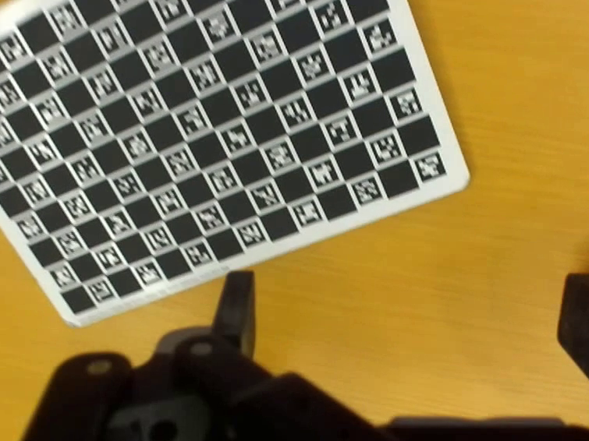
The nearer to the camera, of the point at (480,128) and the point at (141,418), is the point at (141,418).
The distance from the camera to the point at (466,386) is 15 in.
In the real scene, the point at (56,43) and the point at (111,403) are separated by 12 in, point to point.
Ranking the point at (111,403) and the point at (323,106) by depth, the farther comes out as the point at (323,106).
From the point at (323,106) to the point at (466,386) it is 9 in.
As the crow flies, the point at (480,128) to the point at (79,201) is 10 in.
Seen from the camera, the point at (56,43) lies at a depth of 13 in.
